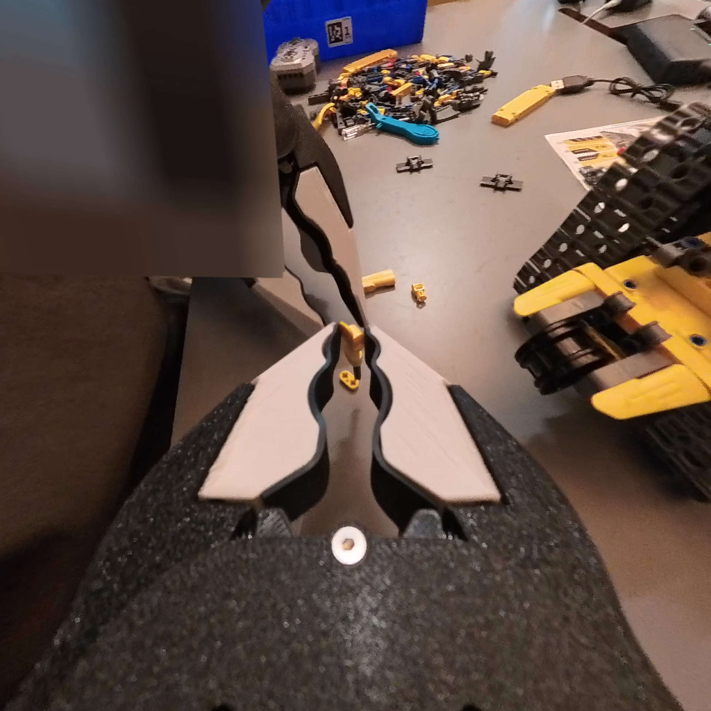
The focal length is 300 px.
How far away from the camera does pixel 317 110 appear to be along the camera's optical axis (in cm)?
41.3

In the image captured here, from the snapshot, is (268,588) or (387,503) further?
(387,503)

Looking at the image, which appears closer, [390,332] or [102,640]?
[102,640]

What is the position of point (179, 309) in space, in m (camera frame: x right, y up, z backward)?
(-0.154, 0.040, -0.260)

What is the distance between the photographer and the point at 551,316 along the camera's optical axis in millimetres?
130

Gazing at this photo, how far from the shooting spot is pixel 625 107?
0.333 metres

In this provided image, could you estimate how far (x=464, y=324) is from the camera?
0.218 meters

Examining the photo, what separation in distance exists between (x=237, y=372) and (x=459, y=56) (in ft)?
1.872

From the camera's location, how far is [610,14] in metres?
0.463

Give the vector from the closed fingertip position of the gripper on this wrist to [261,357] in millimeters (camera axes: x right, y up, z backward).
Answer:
(-70, -16, -70)

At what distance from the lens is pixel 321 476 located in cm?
7.3

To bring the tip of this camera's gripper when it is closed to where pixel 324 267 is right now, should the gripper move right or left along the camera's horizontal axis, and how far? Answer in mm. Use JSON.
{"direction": "left", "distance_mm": 21}

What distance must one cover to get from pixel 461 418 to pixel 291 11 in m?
0.648

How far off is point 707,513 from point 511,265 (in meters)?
0.183

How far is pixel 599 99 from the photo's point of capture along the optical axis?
13.64 inches

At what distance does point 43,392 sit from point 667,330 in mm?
275

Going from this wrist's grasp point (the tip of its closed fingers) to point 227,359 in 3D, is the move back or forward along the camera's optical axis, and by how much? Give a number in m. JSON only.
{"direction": "forward", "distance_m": 0.072}

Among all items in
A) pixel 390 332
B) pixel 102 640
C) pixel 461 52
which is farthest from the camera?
pixel 461 52

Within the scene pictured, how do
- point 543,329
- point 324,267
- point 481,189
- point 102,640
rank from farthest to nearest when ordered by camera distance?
point 481,189, point 324,267, point 543,329, point 102,640

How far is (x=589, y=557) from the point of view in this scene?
0.054m

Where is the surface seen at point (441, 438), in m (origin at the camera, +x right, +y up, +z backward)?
(0.022, -0.021, -0.077)

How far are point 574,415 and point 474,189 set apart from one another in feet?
0.751

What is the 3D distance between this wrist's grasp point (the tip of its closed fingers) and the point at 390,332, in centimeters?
7.4

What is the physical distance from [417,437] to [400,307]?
167mm

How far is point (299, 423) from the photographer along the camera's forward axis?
0.266 feet

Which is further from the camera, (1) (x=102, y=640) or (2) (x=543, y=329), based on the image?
(2) (x=543, y=329)

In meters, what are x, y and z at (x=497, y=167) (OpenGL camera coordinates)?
(0.146, 0.192, -0.305)
